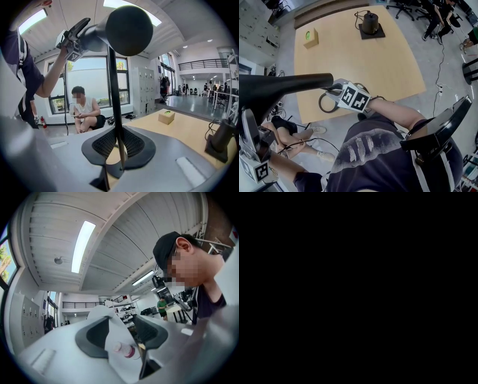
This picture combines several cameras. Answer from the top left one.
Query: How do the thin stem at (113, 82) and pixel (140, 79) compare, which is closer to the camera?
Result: the thin stem at (113, 82)
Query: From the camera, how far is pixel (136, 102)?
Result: 210 centimeters
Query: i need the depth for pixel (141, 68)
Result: 180 centimeters
